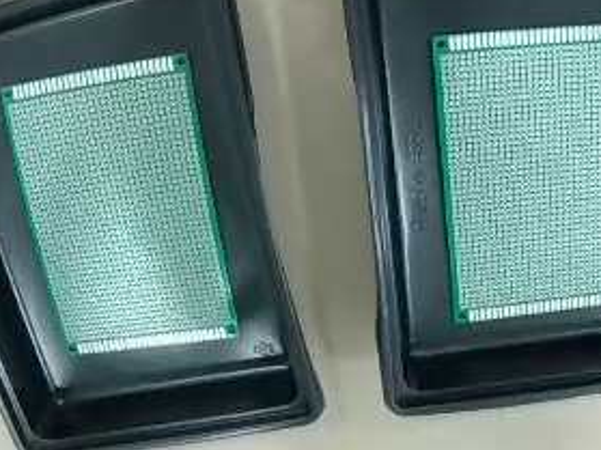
Q: So is the spot at [339, 145] further from the camera than 53 cm, would you say?
A: No
Q: Please compute the straight-line distance between the spot at [410, 95] and the spot at [345, 160]. Tell me briefly.
A: Around 3.6 cm.
Q: The spot at [300, 265] and the spot at [85, 259]: distance? Tell me briefly.
A: 9.1 cm
Q: Roughly how far is the spot at [156, 231] from the spot at [599, 115] in the actual scene? Tell me briefly.
A: Best guess: 18.3 cm.
Q: Camera distance of the spot at [410, 95]? Tell me briefly.
A: The depth is 29.1 cm.
